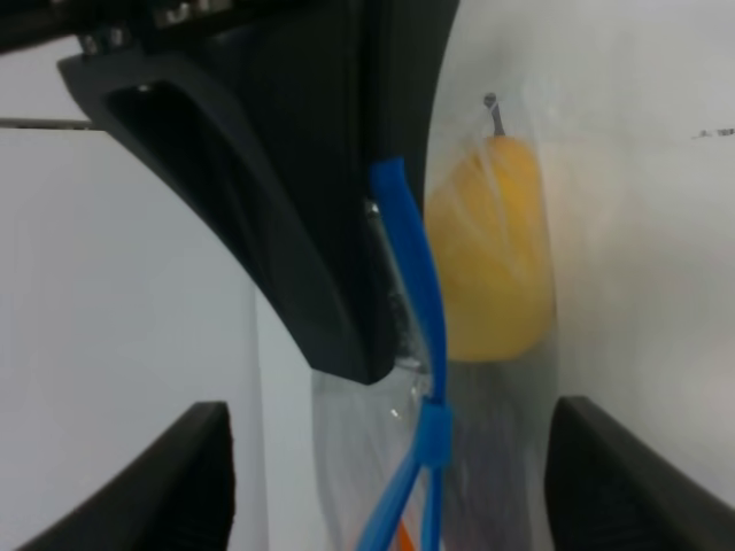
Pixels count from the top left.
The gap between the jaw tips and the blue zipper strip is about 3.0 cm.
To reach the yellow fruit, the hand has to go right.
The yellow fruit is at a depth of 23.6 cm.
